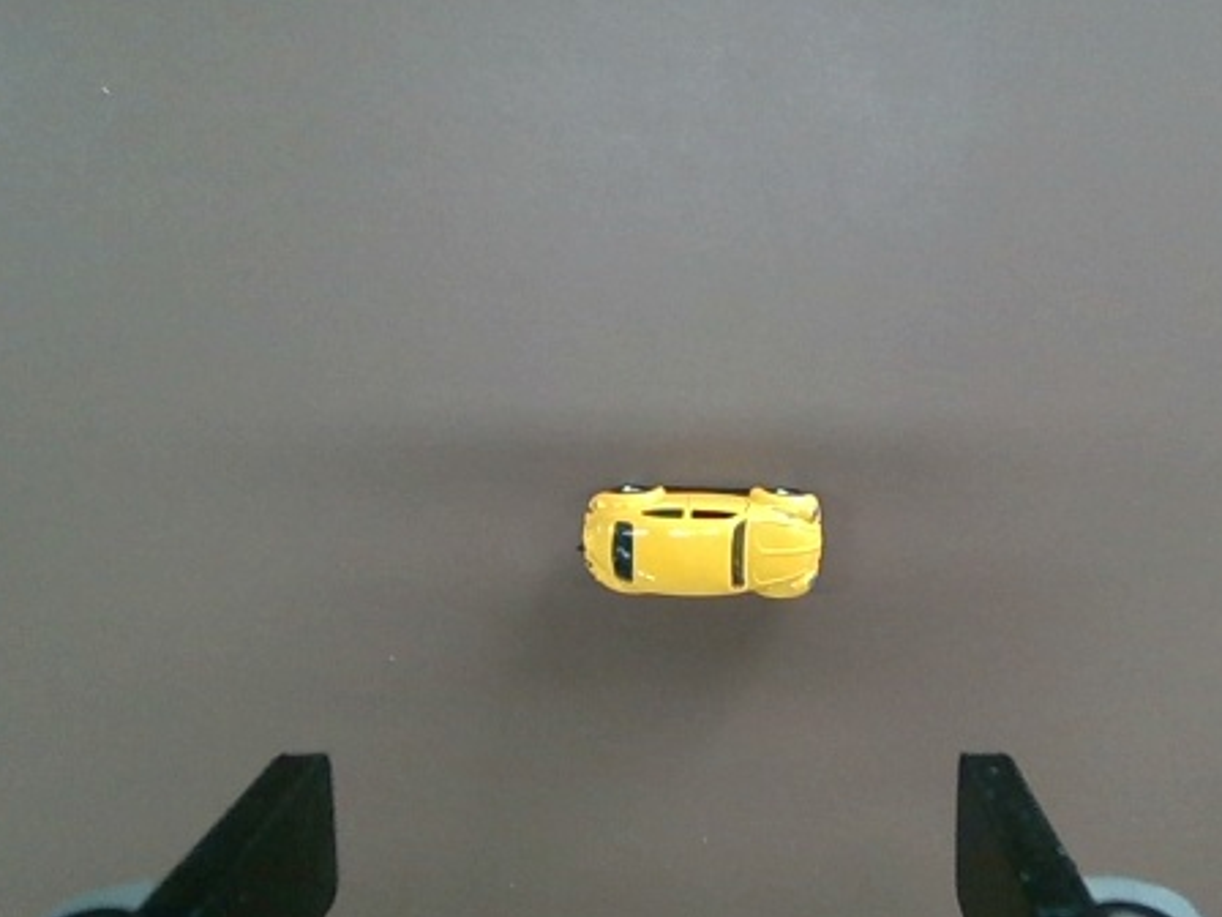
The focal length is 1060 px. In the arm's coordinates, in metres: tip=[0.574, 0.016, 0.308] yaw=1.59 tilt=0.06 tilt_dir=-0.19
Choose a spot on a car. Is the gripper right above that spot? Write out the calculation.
Car: pixel (702, 544)
Spot straight below the gripper: (701, 409)
Gap right in the image ≈ 0.001 m
Gap up in the image ≈ -0.051 m
Image right, in the arm's axes = (cos(yaw), sin(yaw)) = (cos(1.59), sin(1.59)) = (-0.019, 1.000)
Image up, in the arm's axes = (-sin(yaw), cos(yaw)) = (-1.000, -0.019)
Move = gap right * image right + gap up * image up = 0.001 * (-0.019, 1.000) + (-0.051) * (-1.000, -0.019) = (0.051, 0.002) m
Target = tip + move = (0.574, 0.016) + (0.051, 0.002) = (0.625, 0.018) m
Distance to move = sqrt(0.051^2 + 0.002^2) = 0.051 m
Lined up (within 0.02 m)? 0.051 >= 0.02, so no
